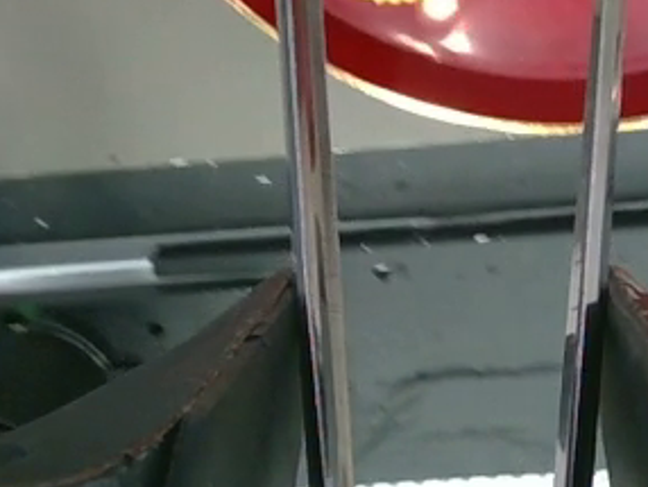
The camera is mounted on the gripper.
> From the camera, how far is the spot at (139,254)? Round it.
36 centimetres
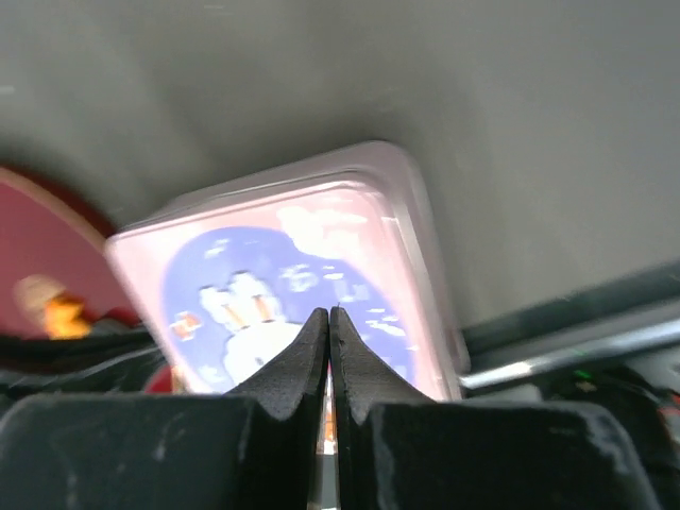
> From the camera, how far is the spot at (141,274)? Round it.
25 centimetres
